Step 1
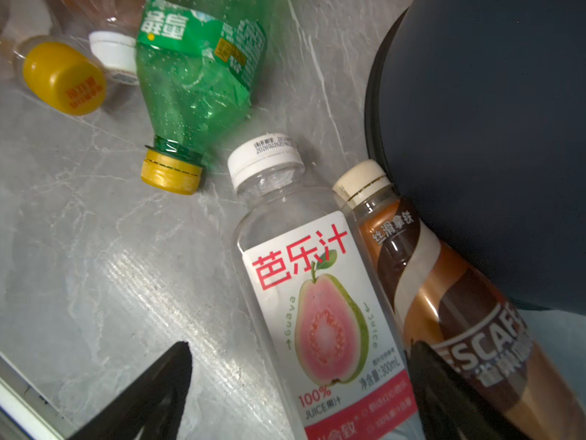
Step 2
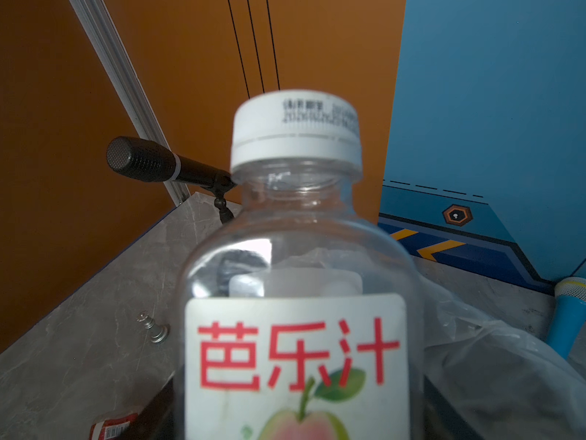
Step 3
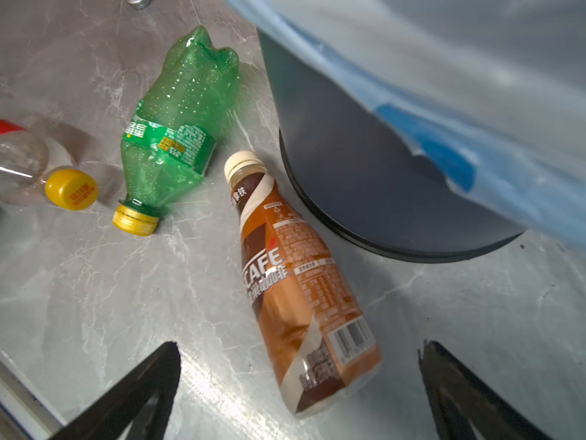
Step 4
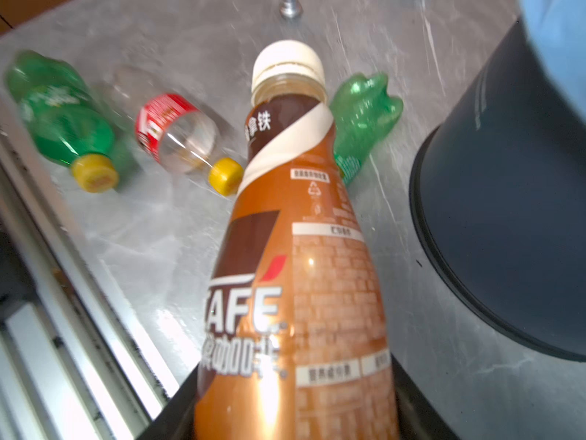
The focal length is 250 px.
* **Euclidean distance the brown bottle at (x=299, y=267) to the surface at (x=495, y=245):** 158 millimetres
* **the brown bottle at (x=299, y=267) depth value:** 60 millimetres
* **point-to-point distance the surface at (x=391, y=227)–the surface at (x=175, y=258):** 201 millimetres
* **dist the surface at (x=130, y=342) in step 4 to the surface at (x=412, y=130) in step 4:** 335 millimetres
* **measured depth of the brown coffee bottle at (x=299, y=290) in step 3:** 129 millimetres
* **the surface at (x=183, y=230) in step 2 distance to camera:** 670 millimetres
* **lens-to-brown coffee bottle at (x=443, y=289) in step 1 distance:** 112 millimetres
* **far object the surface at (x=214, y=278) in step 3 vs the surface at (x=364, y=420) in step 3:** the surface at (x=214, y=278) in step 3
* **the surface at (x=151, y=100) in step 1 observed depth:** 127 millimetres
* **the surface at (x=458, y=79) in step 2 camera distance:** 320 millimetres
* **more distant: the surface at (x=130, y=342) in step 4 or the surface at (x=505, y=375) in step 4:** the surface at (x=130, y=342) in step 4
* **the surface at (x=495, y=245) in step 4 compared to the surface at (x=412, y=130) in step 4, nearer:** the surface at (x=495, y=245) in step 4
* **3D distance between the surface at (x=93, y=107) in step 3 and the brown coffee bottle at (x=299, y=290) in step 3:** 307 millimetres
